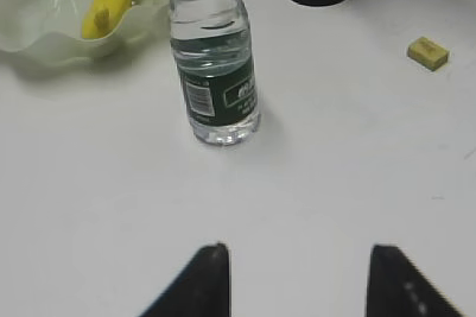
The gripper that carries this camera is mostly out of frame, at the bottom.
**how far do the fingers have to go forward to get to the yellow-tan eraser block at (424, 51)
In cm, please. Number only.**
41.6

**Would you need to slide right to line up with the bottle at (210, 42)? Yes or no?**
no

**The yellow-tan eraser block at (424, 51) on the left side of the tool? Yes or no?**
no

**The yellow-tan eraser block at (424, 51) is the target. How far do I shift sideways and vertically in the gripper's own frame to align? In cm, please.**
right 12.1 / down 4.7

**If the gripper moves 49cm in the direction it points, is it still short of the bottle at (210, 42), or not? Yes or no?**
no

